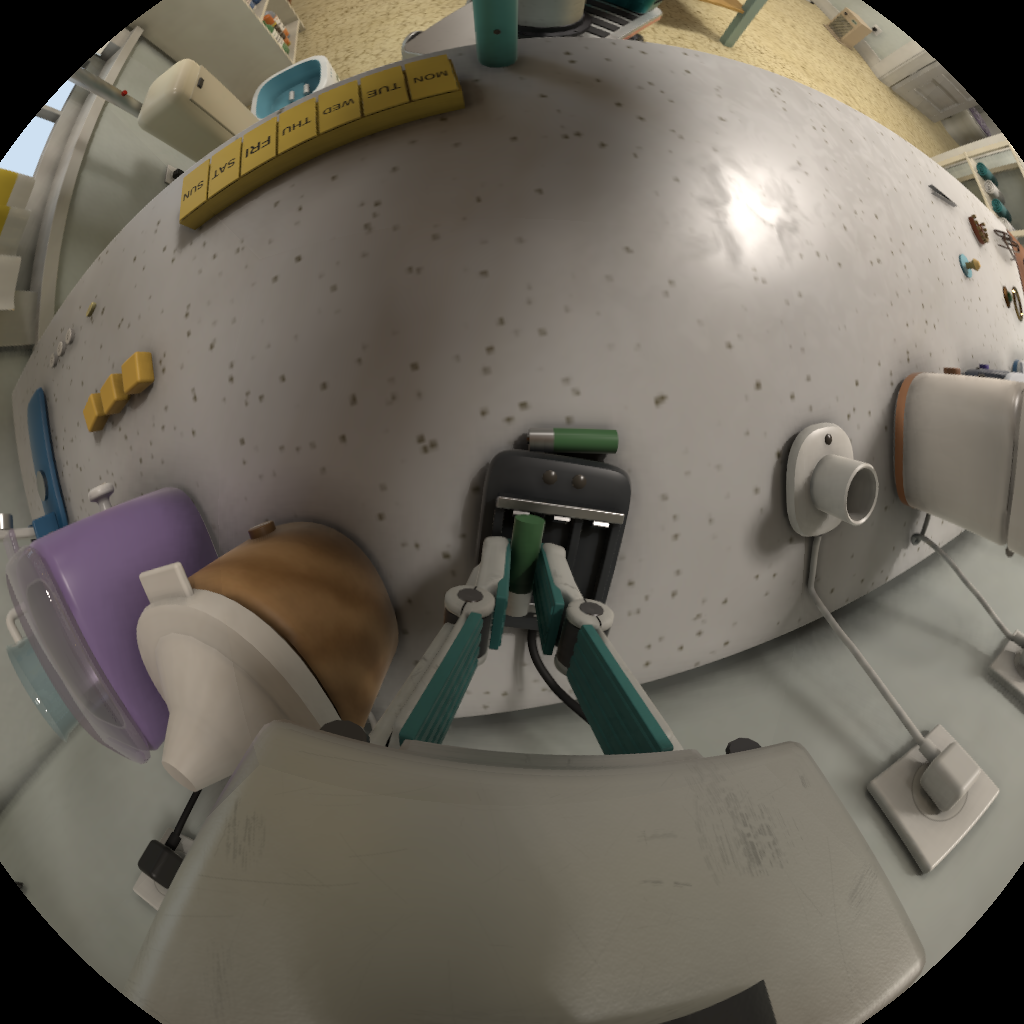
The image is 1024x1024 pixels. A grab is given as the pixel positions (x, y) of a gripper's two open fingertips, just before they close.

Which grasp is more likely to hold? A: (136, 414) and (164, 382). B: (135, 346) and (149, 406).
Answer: B

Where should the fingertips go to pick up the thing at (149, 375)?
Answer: [[139, 345], [147, 403]]

